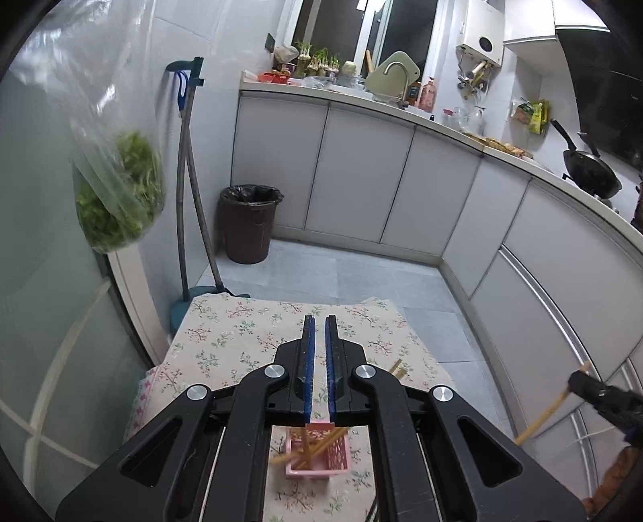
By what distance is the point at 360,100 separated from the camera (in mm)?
901

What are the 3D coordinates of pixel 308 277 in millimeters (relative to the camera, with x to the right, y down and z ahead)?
(-58, 69, 1120)

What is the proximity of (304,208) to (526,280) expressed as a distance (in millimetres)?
1057

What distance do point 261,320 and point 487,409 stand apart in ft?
2.857

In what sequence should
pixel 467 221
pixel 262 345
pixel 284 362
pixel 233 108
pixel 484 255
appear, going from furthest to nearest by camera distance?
pixel 467 221
pixel 484 255
pixel 233 108
pixel 262 345
pixel 284 362

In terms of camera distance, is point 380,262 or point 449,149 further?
point 380,262

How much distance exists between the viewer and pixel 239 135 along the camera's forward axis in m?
1.000

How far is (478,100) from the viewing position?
123.8 centimetres

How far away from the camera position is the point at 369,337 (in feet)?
1.720

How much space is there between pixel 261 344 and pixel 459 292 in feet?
3.556

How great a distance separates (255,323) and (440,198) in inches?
43.78

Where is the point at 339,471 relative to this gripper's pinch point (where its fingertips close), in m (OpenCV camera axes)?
(0.021, 0.210, 0.083)

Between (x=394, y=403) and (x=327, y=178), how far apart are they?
45.26 inches

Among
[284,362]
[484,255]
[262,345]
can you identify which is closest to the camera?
[284,362]

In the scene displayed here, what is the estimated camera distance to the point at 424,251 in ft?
4.443

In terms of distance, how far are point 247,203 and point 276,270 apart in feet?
1.120

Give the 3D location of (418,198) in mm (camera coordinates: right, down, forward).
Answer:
(493, -329, 1172)

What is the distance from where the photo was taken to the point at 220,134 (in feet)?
2.753

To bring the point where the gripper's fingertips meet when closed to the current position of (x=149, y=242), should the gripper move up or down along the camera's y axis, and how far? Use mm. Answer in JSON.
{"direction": "up", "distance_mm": 87}

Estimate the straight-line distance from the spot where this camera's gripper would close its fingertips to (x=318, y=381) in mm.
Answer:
339

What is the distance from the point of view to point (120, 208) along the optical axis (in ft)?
0.469

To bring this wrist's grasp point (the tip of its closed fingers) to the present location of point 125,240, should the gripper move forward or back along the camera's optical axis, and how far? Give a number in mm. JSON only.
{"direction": "forward", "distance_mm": 30}

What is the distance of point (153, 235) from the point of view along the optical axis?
546 millimetres

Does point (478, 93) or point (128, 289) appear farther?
point (478, 93)

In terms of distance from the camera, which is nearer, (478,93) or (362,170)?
(362,170)

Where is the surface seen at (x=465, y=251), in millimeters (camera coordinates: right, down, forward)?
(750, -59, 1138)

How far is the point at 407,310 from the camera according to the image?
1055mm
